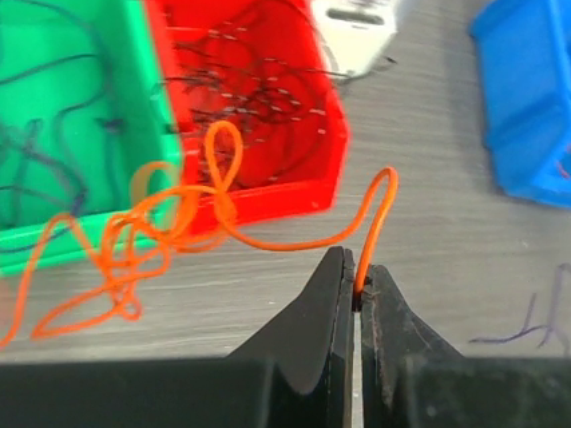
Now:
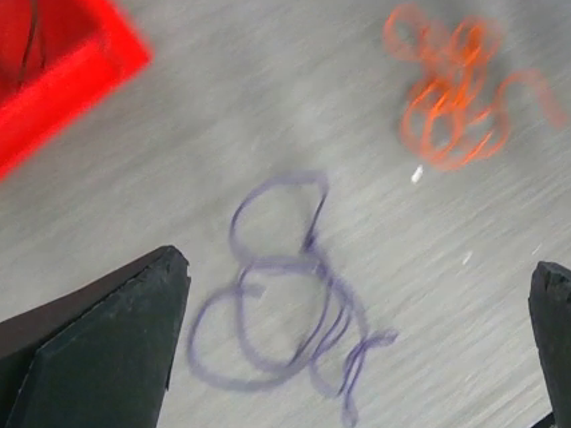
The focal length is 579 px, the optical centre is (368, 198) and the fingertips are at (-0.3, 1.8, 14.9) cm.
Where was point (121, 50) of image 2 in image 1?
[320, 196]
